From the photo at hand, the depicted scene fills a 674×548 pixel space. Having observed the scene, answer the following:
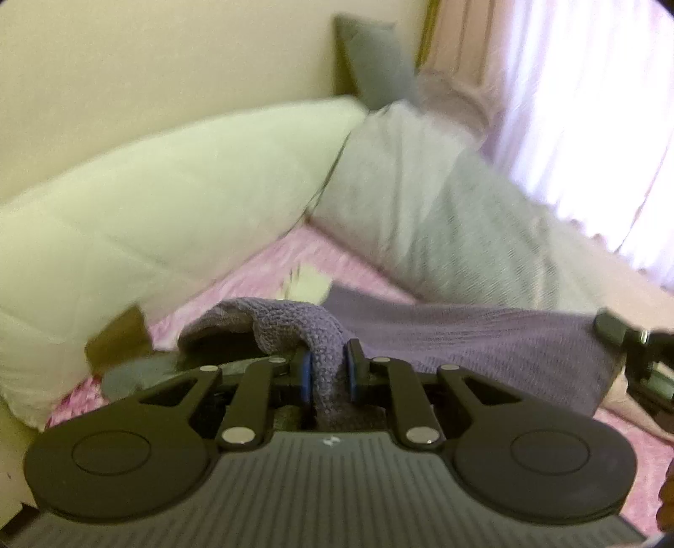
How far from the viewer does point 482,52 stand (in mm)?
1010

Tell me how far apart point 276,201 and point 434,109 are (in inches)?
39.70

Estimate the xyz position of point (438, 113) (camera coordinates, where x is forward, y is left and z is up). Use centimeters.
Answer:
(122.5, -45.7, 74.4)

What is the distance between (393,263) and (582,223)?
1188mm

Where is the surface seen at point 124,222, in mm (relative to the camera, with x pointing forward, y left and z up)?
(387, 321, 83)

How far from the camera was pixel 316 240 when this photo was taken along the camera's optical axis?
0.753m

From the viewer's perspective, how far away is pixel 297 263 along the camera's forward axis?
0.674m

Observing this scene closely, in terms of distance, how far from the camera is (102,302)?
0.377 meters

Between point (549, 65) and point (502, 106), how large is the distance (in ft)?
1.068

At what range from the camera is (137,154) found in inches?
16.07

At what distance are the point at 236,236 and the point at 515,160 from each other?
4.286ft

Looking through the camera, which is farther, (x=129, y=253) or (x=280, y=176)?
(x=280, y=176)

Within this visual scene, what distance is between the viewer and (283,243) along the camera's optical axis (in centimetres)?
72.1

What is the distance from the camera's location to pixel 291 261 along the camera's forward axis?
2.227ft

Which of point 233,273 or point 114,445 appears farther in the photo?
point 233,273

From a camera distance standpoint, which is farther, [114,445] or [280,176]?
[280,176]

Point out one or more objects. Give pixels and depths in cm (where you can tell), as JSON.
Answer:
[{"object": "bed", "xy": [270, 270], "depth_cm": 64.8}, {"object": "purple knit garment", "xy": [464, 341]}]

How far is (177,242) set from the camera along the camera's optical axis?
1.567ft
